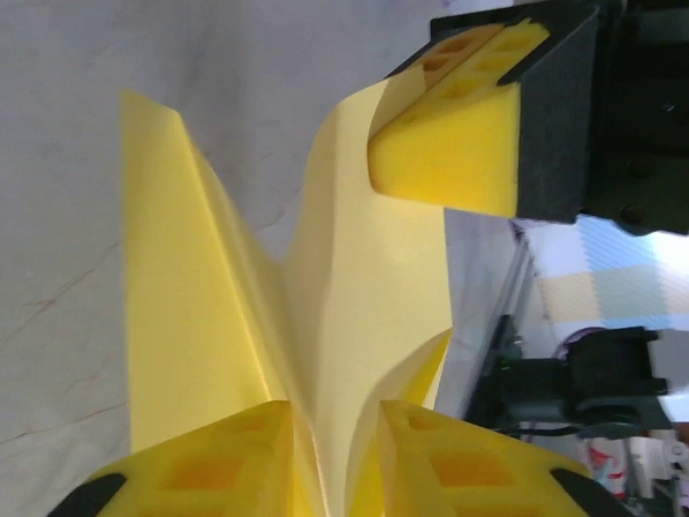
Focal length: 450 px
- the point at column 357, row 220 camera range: 5 inches
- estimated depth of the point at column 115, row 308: 6 inches
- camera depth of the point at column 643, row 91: 5 inches
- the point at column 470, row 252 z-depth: 20 inches
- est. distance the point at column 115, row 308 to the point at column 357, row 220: 4 inches
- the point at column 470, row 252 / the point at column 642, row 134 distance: 14 inches
